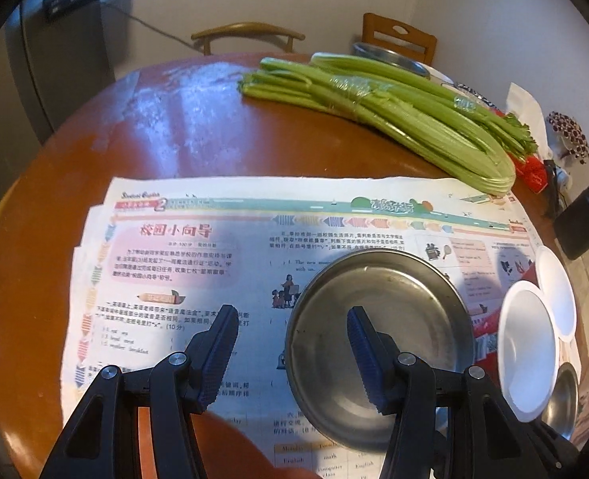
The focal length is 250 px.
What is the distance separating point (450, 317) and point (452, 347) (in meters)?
0.023

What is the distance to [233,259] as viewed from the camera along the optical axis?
0.170 m

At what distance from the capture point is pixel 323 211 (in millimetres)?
201

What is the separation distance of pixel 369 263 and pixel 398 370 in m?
0.105

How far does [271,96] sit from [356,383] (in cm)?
33.3

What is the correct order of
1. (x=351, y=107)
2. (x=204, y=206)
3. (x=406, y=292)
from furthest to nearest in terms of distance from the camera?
(x=351, y=107) > (x=204, y=206) > (x=406, y=292)

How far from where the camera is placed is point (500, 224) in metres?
0.236

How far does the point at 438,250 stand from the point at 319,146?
0.525 ft

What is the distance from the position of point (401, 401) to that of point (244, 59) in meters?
0.562

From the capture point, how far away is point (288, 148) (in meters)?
0.242

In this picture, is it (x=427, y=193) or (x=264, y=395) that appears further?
(x=427, y=193)

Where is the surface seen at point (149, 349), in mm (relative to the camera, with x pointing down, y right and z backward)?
(70, -94, -127)

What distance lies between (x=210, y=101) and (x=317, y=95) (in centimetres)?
14.5

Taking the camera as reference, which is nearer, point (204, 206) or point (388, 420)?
point (388, 420)

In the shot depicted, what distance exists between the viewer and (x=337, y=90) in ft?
0.852

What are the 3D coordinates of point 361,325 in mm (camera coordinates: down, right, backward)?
(36, 29, -98)

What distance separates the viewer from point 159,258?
16.2 centimetres

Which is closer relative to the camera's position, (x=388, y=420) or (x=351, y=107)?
(x=388, y=420)

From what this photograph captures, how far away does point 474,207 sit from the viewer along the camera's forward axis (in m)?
0.240

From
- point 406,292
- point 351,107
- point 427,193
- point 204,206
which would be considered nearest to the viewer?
point 406,292

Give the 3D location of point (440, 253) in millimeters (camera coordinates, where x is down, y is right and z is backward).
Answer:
(12, 132, -194)

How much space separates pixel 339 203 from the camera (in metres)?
0.208

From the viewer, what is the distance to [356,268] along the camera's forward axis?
167 millimetres
